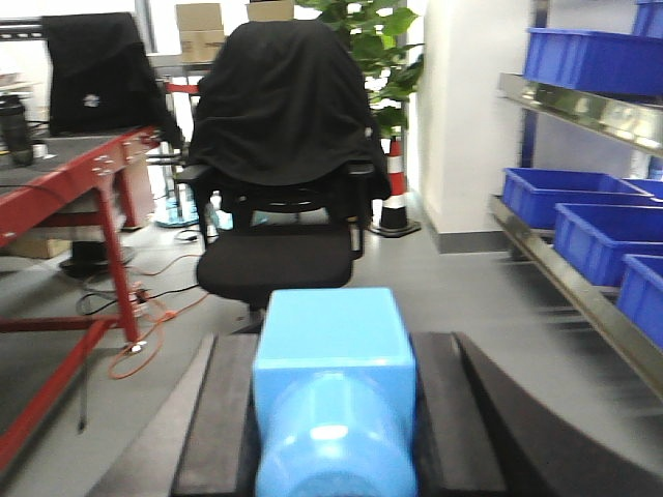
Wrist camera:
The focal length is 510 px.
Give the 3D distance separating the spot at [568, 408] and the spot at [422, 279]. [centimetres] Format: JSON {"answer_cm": 86.9}
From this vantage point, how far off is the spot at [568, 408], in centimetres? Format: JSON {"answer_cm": 151.9}
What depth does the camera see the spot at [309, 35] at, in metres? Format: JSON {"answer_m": 1.773}
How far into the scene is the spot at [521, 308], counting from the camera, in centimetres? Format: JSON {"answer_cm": 201.0}
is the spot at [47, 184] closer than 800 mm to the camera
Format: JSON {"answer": false}
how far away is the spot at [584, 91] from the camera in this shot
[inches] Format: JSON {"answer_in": 60.5}
